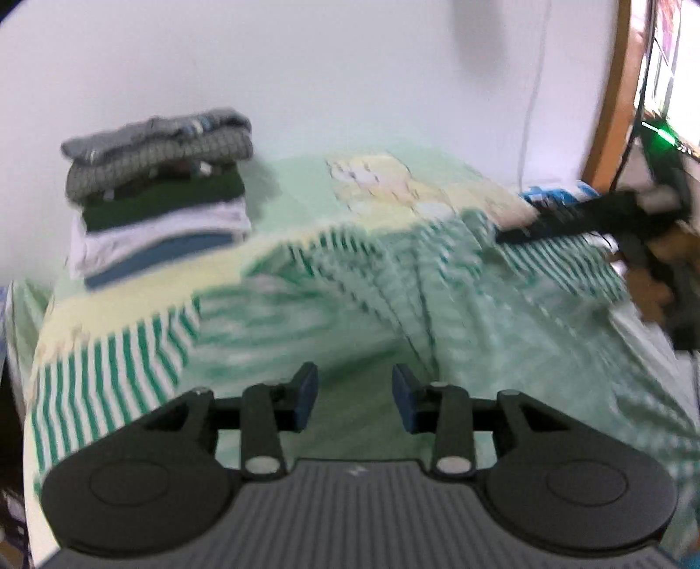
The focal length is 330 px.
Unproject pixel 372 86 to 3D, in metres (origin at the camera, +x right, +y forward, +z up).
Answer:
(0.023, 0.545, 0.406)

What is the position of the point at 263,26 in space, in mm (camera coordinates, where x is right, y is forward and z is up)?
(-158, 378, 434)

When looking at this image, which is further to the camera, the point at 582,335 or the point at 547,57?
the point at 547,57

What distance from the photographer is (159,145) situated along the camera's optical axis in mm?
282

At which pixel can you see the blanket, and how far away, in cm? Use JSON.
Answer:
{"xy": [335, 314], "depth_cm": 27.9}

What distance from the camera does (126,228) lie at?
30.2 centimetres

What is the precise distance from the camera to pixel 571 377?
26.2 centimetres

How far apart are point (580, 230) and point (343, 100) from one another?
0.508m

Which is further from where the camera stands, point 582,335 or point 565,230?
point 582,335

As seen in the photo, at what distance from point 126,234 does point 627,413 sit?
1.890 feet

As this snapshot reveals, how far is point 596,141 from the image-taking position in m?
1.008

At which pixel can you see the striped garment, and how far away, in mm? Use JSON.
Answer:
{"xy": [372, 280], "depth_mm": 302}

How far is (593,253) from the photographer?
0.394 metres

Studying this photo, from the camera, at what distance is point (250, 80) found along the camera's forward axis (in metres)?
0.440

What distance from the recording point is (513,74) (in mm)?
646

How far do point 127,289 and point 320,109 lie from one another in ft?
1.491

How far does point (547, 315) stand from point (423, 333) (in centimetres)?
16.0

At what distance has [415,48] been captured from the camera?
51.6 cm

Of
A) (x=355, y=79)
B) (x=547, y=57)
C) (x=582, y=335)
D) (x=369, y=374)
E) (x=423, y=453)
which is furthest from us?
(x=547, y=57)
